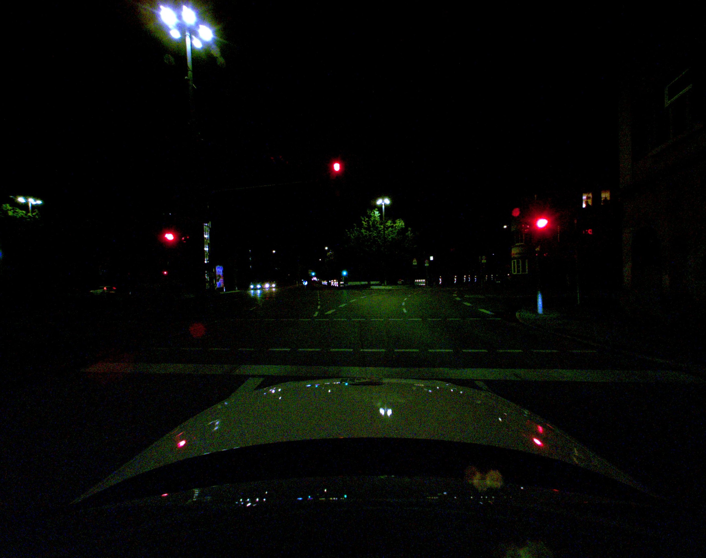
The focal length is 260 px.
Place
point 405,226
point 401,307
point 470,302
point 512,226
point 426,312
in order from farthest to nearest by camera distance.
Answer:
point 405,226 > point 512,226 > point 470,302 > point 401,307 > point 426,312

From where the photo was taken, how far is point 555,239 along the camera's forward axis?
913cm

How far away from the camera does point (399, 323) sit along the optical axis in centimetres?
877

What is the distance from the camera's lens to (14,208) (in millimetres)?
28634

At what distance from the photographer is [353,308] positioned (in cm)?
1340

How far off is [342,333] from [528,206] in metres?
8.13

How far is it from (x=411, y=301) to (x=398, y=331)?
8.76 meters

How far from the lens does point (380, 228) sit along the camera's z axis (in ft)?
135

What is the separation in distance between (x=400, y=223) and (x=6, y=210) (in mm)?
47455

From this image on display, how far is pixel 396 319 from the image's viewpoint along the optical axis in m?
9.65

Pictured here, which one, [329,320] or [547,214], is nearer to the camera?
[329,320]

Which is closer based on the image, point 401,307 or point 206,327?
point 206,327

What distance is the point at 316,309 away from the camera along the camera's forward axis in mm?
13360

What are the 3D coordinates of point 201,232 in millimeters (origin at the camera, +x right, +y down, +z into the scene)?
(-39496, -11228, 66938)

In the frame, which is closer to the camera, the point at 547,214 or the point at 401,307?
the point at 401,307

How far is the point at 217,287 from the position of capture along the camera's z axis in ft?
134

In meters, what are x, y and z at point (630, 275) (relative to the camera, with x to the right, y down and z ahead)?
(8.57, -0.06, 8.30)

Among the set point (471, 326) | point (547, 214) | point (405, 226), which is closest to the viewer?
point (471, 326)

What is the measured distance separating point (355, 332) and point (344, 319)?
221 cm

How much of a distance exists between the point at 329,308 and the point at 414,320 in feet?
18.4

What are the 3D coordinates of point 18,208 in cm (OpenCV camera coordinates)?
(-3711, -740, 2887)

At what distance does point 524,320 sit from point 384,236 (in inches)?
1187

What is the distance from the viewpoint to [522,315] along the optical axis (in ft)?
31.3
